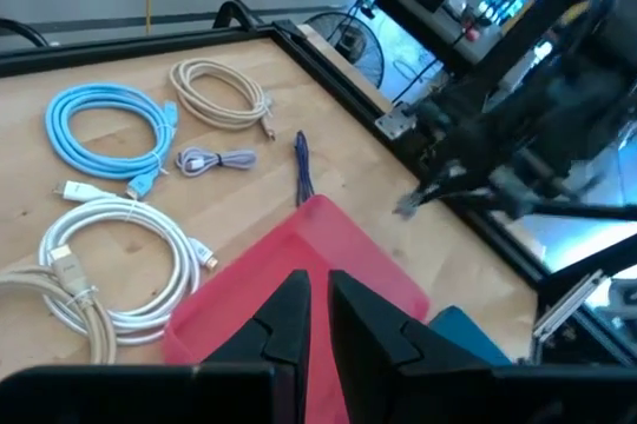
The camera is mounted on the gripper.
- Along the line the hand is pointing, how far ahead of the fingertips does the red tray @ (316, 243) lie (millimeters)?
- 358 mm or so.
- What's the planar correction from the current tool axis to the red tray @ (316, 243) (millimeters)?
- The gripper should go 33 mm right and 147 mm down.
